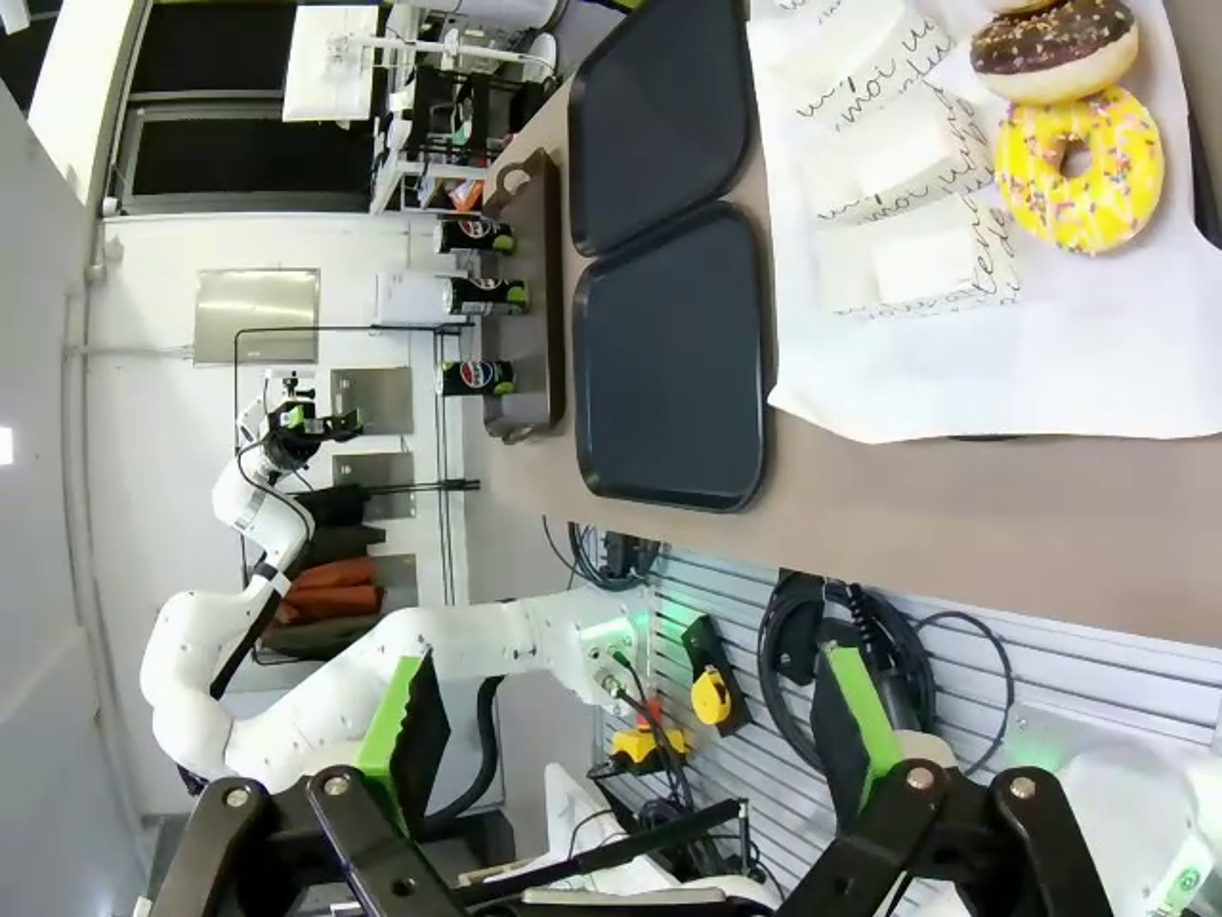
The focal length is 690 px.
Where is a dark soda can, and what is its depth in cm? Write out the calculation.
Location: (468, 297)
Edge pixels: (445, 297), (526, 297)
Size in pixels = 526 - 445 = 81 px
True size ≈ 11.6 cm
Depth = focal length * true size / size in pixels = 690 * 11.6 / 81 = 98.8 cm
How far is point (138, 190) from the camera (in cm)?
329.9
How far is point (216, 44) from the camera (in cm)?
336.0
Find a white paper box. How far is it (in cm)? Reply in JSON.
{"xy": [936, 258], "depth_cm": 33.2}
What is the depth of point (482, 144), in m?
3.104
